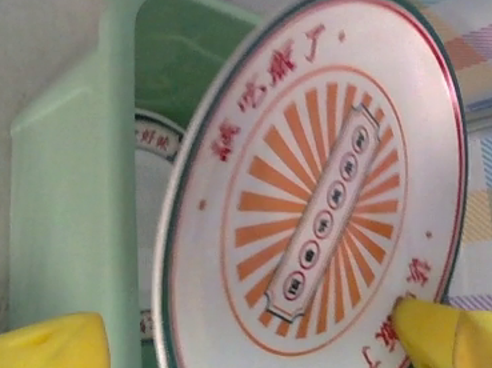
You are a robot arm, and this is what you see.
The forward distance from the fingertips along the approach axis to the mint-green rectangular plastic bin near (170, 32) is 26.4 centimetres.
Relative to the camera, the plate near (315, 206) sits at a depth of 19.7 centimetres.
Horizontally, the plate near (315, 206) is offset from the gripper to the right.
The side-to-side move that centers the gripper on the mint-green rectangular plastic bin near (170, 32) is 6.8 centimetres to the left.
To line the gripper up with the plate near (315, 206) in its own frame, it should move 1.4 centimetres to the right and 3.6 centimetres down.
